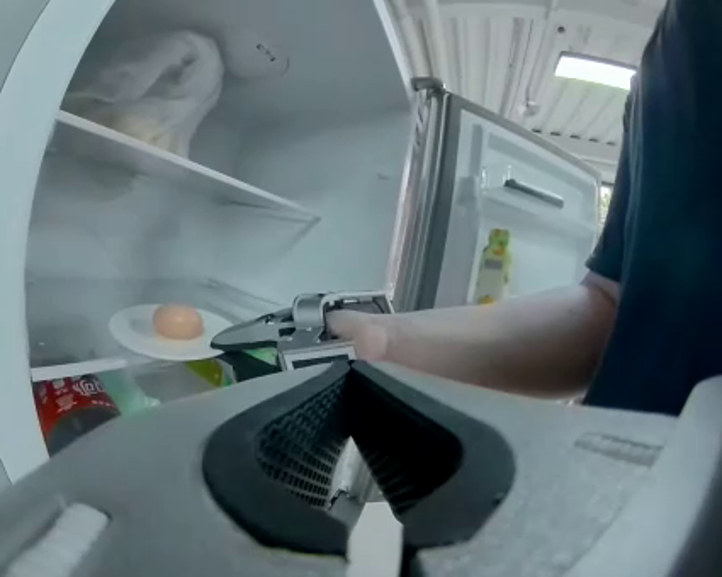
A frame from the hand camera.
Q1. distance from camera to the surface at x=282, y=163 (cm)? Return JSON.
A1. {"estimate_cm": 48.1}

Q2. Of the surface at x=513, y=146 and the surface at x=248, y=328, which is a longer way from the camera? Return JSON.
A2. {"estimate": "surface at x=513, y=146"}

Q3. From the camera's point of view, which is nearer: the surface at x=541, y=80 or the surface at x=411, y=128? Return JSON.
A3. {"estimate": "surface at x=411, y=128"}

Q4. Identify the one closer to the camera: the surface at x=175, y=167 or the surface at x=478, y=257. Return JSON.
A4. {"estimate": "surface at x=175, y=167"}

Q5. How much distance lies between the surface at x=175, y=167 and the surface at x=513, y=146, point to point (cm)? Return JSON.
A5. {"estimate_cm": 53.2}

